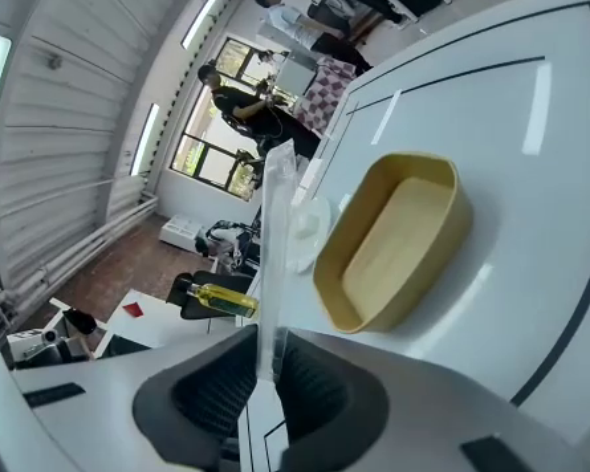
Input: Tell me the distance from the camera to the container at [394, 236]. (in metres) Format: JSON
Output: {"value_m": 0.21}
